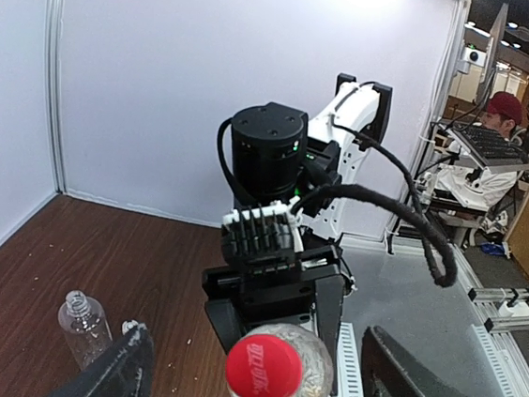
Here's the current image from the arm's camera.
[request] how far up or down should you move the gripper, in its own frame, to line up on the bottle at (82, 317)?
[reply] down: 217 mm
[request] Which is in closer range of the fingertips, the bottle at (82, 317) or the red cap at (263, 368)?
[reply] the red cap
